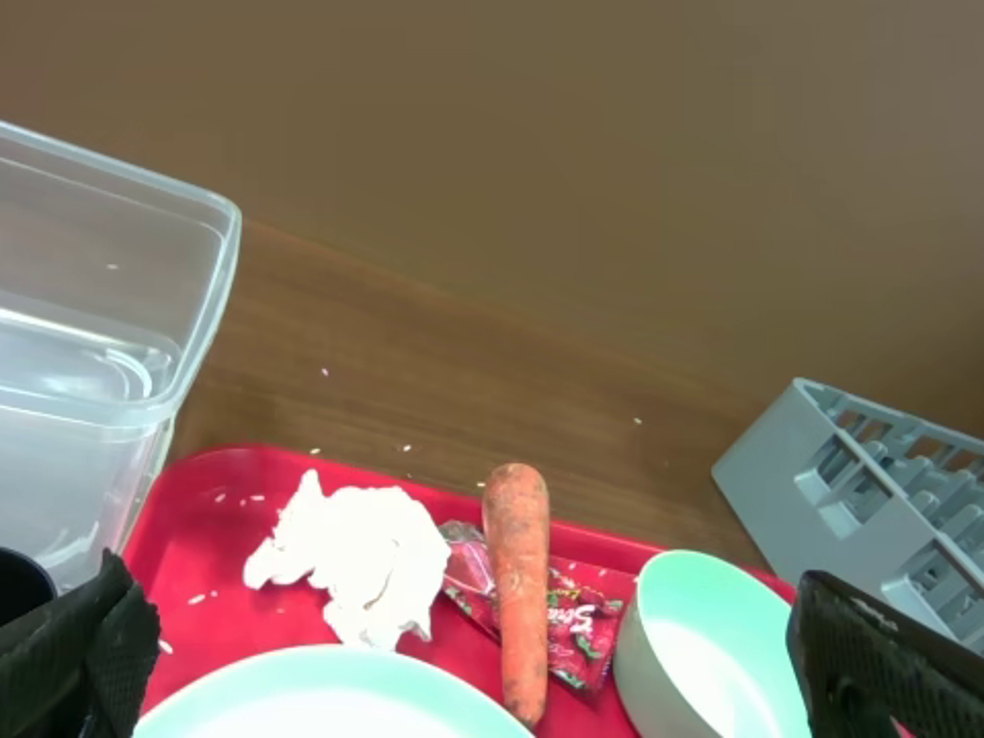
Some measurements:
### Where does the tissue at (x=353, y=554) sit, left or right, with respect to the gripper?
I'd say left.

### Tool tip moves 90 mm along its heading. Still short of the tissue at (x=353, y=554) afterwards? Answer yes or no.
Yes.

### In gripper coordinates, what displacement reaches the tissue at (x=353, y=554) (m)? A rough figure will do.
Move the gripper 0.05 m left, 0.12 m down and 0.15 m forward.

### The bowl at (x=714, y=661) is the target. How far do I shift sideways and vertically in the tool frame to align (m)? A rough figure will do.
To line the gripper up with the bowl at (x=714, y=661) in its own frame, it should move 0.13 m right and 0.22 m down.

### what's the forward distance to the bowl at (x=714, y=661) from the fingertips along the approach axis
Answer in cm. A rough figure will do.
I'd say 18 cm.

